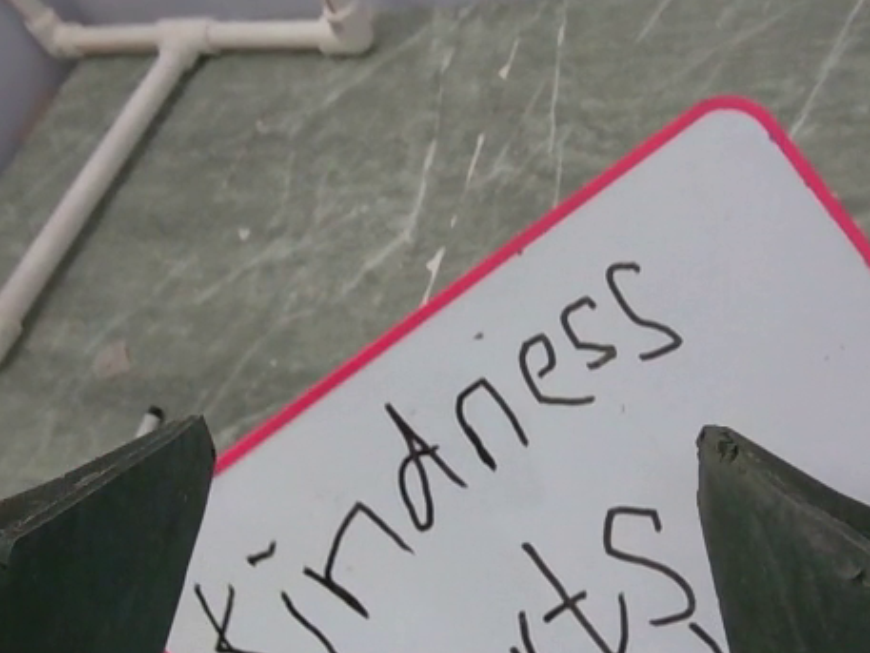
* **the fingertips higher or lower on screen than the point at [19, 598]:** higher
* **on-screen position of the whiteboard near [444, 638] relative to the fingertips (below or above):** below
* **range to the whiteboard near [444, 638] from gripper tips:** 0.221 m
